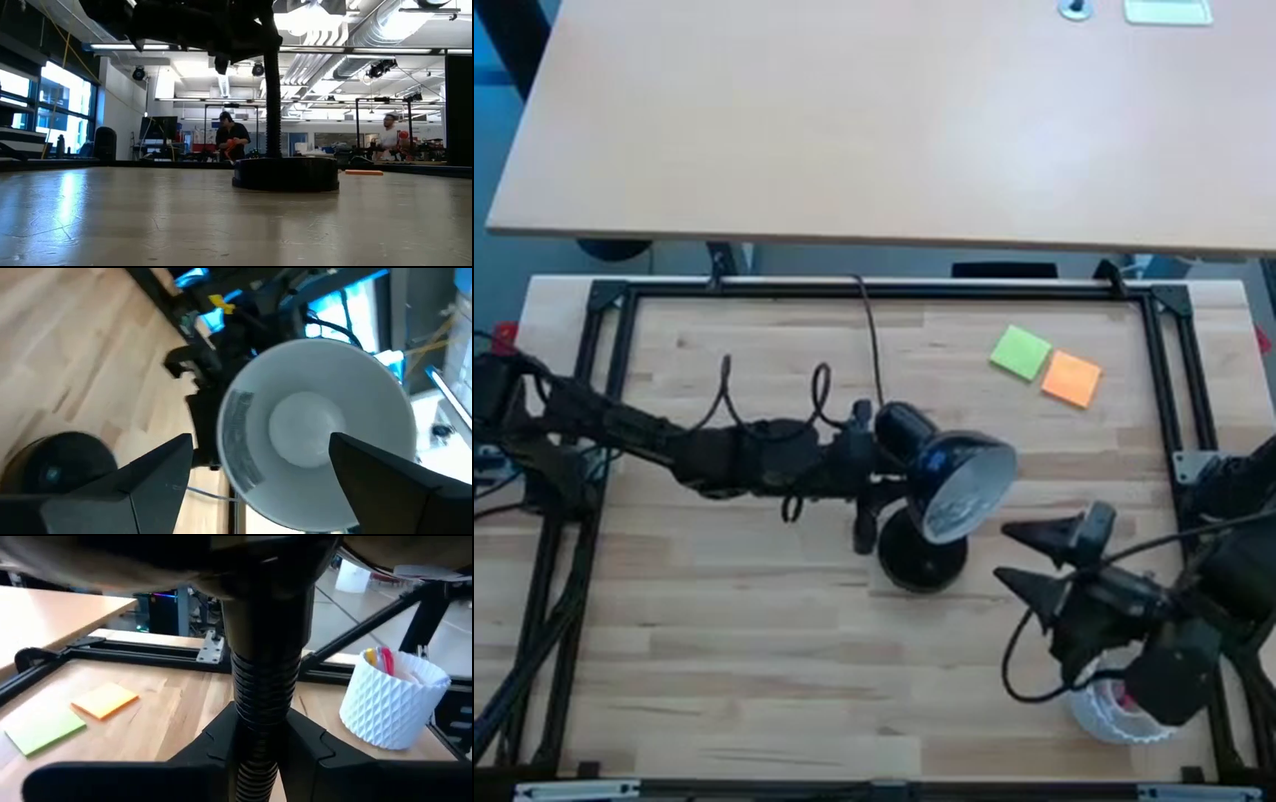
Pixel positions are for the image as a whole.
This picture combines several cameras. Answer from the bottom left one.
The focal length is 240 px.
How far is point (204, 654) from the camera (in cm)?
54.3
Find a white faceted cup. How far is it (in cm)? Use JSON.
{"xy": [390, 702], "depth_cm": 32.7}
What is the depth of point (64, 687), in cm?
43.0
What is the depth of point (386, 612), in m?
0.442
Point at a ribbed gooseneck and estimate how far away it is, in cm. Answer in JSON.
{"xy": [263, 696], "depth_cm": 7.4}
